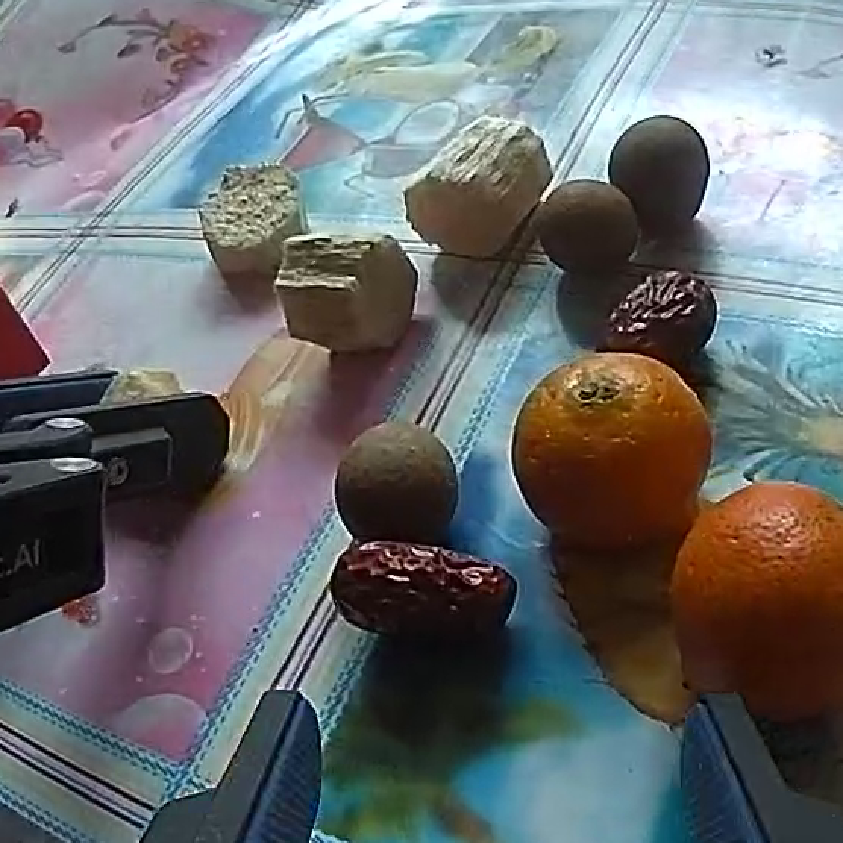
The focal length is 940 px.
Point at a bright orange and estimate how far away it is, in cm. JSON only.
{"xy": [786, 599], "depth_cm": 12.0}
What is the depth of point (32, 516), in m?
0.104
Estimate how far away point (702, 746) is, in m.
0.110
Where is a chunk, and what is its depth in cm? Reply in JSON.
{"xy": [347, 291], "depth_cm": 18.7}
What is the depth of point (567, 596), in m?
0.160
